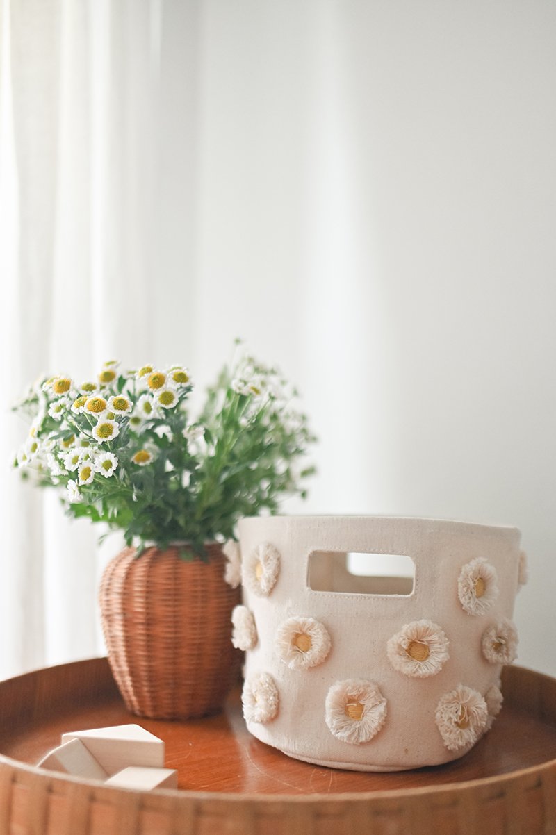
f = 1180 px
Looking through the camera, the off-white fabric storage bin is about 932 millimeters away.
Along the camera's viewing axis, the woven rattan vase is 1086 millimeters out.
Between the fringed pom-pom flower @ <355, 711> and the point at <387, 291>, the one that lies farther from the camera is the point at <387, 291>.
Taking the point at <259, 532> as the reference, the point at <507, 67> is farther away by 220 millimeters.
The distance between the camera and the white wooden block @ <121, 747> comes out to 936 millimeters.
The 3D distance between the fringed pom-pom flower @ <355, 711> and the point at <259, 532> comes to 168 millimeters.
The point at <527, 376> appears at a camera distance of 1190 millimeters.
